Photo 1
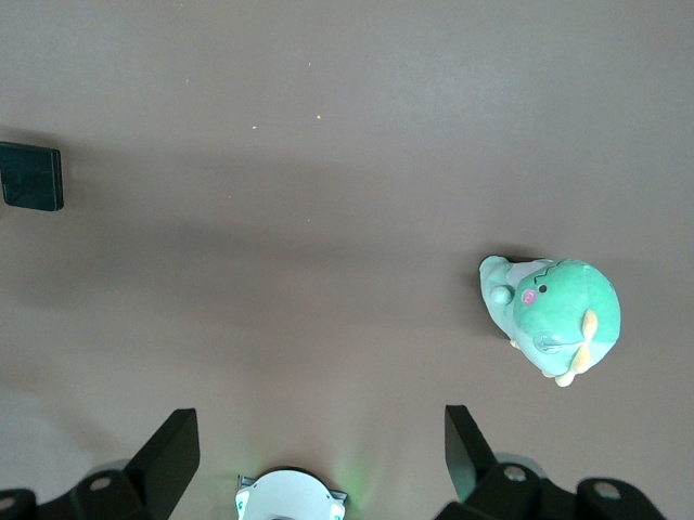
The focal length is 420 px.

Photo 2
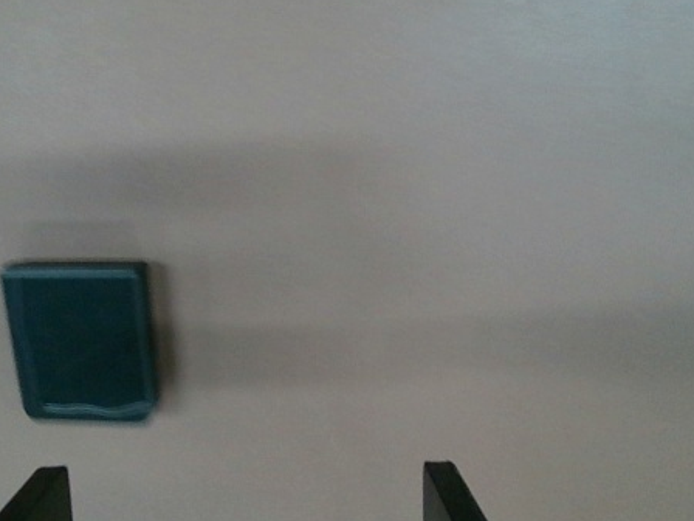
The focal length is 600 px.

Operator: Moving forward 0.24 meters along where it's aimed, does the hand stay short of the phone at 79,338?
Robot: no
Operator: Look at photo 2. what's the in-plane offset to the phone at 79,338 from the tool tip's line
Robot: The move is 0.087 meters left and 0.006 meters up.
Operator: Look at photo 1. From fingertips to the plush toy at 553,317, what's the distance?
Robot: 0.327 meters, roughly.
